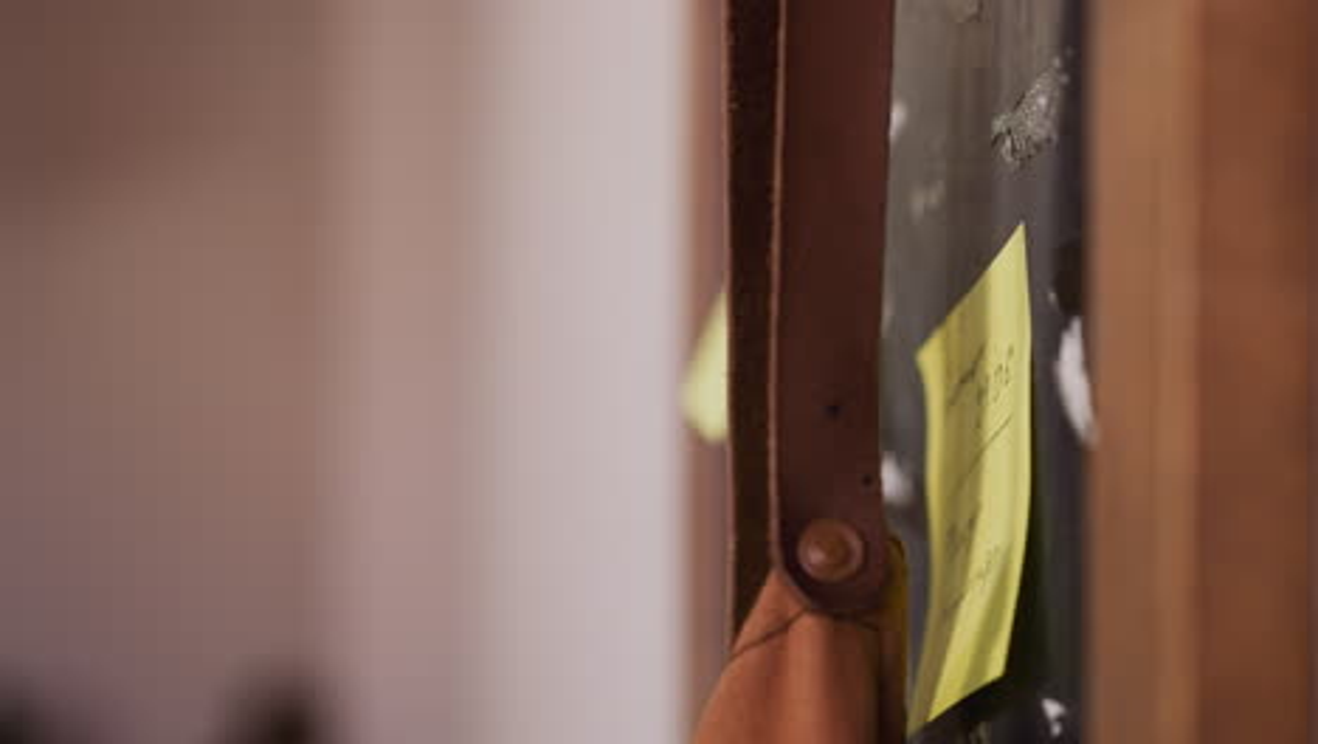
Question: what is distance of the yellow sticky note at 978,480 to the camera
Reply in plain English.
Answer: Depth: 313 millimeters.

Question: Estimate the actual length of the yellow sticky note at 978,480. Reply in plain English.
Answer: Roughly 83 millimeters.

